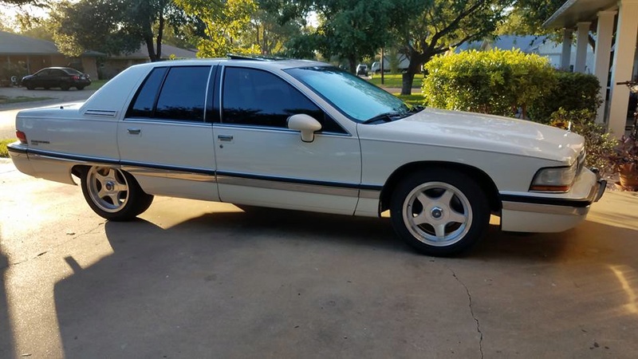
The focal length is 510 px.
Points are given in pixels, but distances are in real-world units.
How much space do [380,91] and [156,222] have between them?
285 cm

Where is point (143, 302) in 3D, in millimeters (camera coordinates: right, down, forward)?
(-1267, 892, 3676)

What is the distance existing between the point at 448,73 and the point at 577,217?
4.81 meters

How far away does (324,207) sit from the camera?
4.59 meters

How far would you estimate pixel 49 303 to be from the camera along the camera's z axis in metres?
3.71

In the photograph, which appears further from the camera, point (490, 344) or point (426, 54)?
point (426, 54)

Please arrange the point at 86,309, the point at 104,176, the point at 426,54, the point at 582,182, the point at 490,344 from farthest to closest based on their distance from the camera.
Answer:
the point at 426,54 > the point at 104,176 > the point at 582,182 > the point at 86,309 > the point at 490,344

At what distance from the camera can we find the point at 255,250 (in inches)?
181

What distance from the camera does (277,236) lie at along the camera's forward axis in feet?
16.3

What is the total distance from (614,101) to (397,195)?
6779 mm

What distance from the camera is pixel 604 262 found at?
414 centimetres

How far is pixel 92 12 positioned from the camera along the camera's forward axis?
37969 mm

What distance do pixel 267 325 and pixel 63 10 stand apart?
1611 inches

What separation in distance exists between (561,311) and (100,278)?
11.4ft

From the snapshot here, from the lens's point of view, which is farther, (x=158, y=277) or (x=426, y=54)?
(x=426, y=54)

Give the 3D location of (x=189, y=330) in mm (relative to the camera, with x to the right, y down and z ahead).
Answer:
(-837, 976, 3279)

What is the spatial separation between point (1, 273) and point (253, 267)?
213 centimetres

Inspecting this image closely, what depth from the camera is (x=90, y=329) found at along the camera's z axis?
3.32 m

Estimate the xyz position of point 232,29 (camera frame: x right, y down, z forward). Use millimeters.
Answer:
(-1804, -3118, 10586)

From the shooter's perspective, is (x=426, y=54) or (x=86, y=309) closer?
(x=86, y=309)

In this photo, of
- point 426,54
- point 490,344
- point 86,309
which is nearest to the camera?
point 490,344

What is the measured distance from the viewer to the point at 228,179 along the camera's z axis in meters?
4.85

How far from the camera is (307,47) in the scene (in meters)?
16.7
